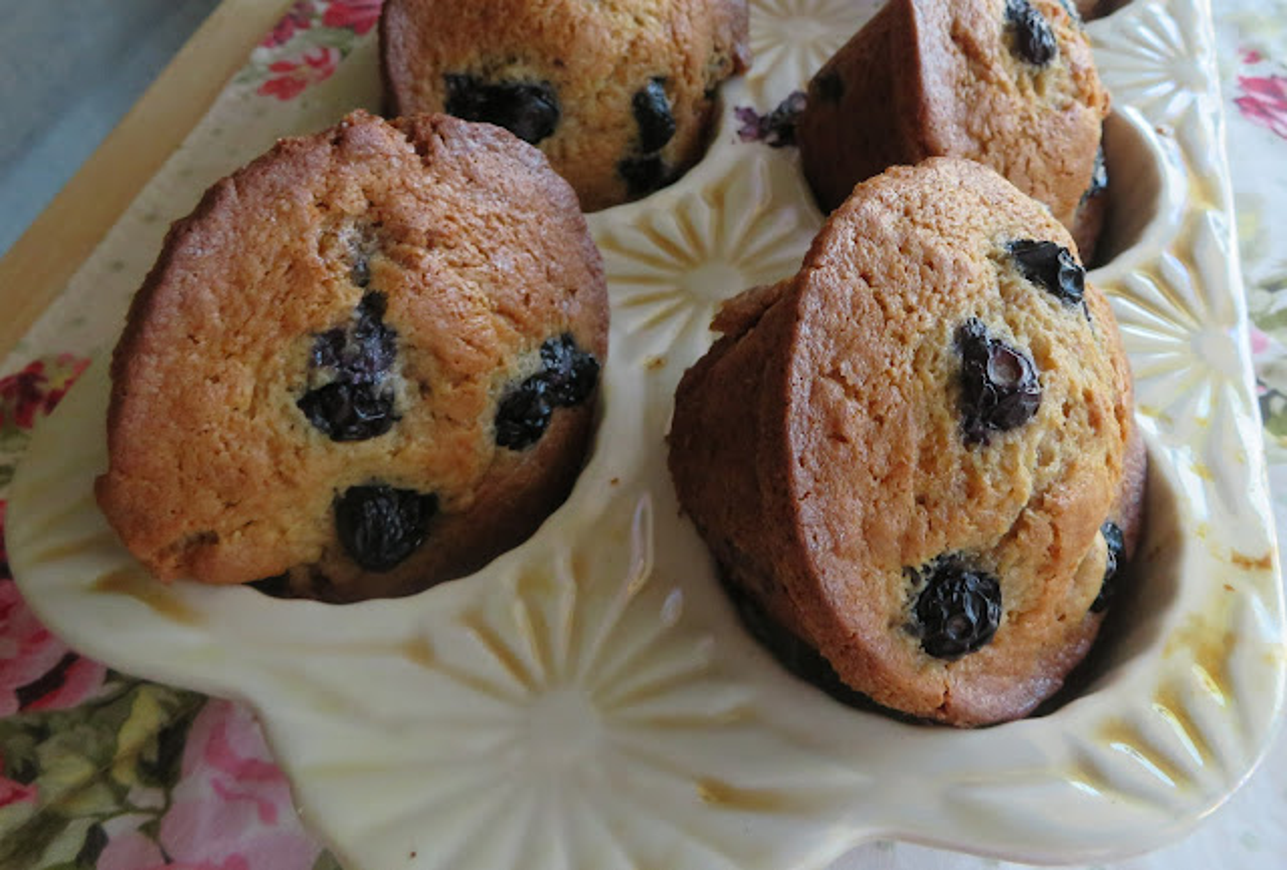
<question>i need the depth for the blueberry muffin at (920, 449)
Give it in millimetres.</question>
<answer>Roughly 189 millimetres</answer>
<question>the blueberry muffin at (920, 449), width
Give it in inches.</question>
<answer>Roughly 2.8 inches</answer>
